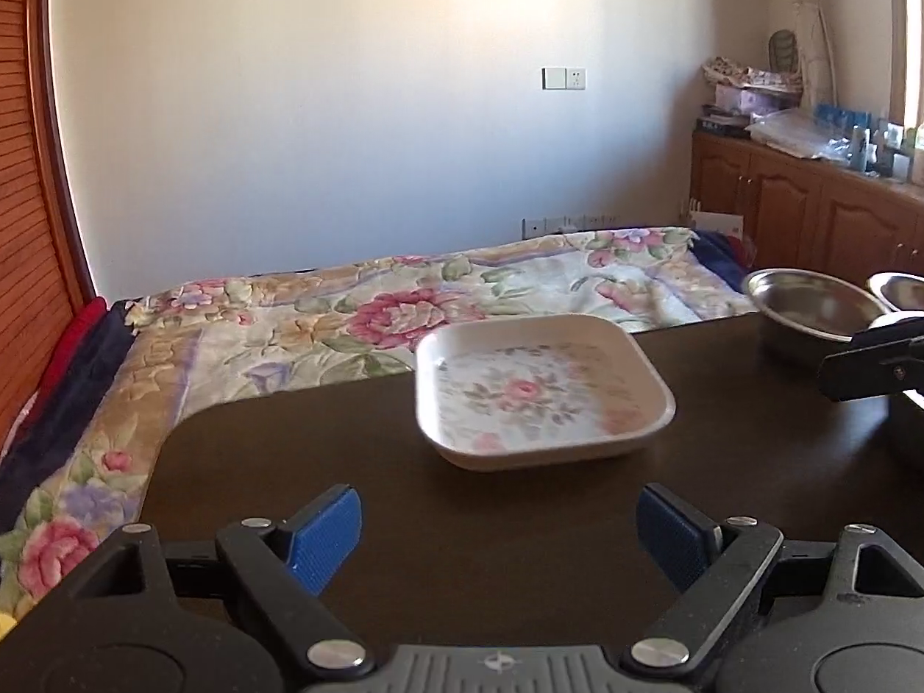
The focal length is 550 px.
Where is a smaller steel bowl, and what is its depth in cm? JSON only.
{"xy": [813, 313], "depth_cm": 39.9}
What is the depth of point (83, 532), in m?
0.47
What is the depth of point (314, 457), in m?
0.29
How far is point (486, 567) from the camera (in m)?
0.23
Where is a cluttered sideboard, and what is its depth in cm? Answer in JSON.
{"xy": [817, 216], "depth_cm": 147.6}
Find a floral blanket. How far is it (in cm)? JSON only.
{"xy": [216, 339], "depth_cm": 92.8}
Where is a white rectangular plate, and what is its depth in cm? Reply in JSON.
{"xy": [539, 389], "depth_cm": 34.6}
